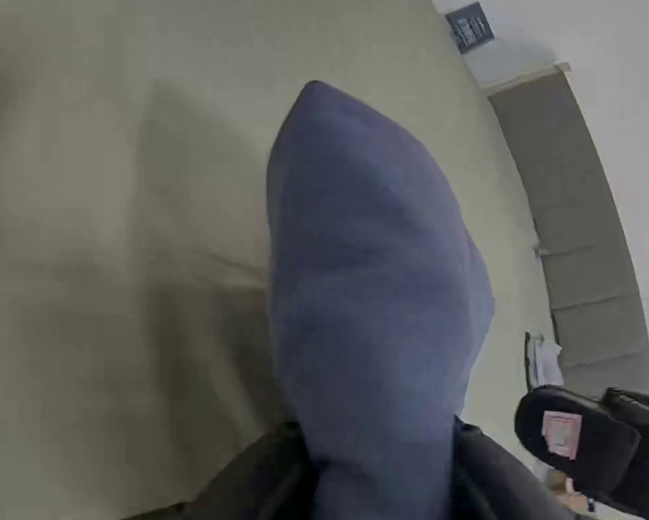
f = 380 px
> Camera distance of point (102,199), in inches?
4.0 in.
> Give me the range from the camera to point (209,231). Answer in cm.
13.4 cm.
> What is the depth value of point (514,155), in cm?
107.6 cm.
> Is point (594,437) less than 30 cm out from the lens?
Yes.
